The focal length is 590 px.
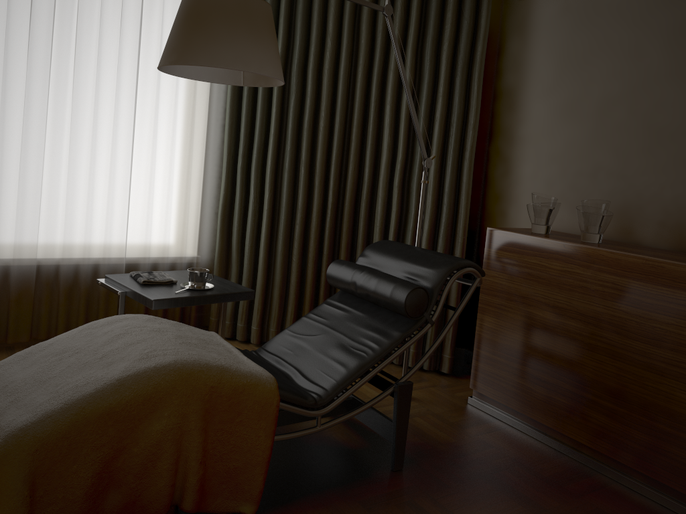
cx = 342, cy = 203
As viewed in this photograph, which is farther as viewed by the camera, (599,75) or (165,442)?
(599,75)

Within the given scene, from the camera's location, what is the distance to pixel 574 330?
249 centimetres

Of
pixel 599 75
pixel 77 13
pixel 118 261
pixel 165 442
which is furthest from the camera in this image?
pixel 118 261

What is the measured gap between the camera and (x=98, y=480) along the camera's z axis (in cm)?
162

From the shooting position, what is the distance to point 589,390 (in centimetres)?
242

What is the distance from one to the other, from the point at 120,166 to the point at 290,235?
3.43ft

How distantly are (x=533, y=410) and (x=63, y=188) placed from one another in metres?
2.64

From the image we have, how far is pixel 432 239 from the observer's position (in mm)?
3370

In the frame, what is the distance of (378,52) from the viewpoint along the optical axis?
3.40 m

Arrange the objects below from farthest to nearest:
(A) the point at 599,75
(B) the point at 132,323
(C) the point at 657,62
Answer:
(A) the point at 599,75
(C) the point at 657,62
(B) the point at 132,323

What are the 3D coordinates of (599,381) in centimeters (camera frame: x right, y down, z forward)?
(103, 72, 238)

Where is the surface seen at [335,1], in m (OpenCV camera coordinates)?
(-0.04, -1.17, 3.41)

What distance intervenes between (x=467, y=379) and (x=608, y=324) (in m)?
1.16

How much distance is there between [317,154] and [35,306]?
1757mm

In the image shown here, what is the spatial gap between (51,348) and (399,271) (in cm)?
134

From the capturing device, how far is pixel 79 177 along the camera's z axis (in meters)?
3.24

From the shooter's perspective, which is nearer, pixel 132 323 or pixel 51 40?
pixel 132 323

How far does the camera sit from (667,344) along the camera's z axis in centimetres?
217

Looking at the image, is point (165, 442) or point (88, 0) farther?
point (88, 0)

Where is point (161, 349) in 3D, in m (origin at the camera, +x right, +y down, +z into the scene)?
(-0.56, 0.45, 1.83)

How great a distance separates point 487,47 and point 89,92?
7.44ft

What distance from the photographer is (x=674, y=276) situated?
7.08 feet

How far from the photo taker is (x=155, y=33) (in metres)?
3.39
